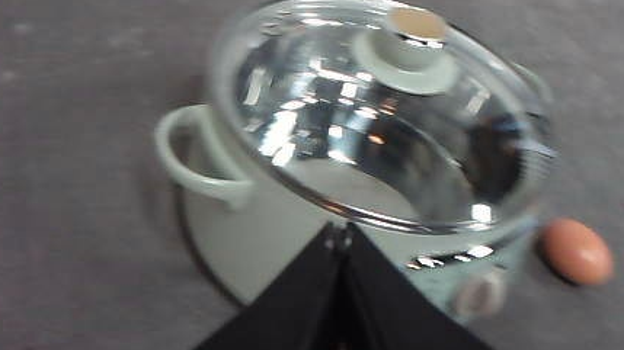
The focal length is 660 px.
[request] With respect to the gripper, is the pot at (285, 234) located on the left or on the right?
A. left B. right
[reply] A
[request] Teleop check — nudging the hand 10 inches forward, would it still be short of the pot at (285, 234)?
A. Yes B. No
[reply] B
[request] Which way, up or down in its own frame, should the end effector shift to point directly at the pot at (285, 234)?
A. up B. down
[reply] B
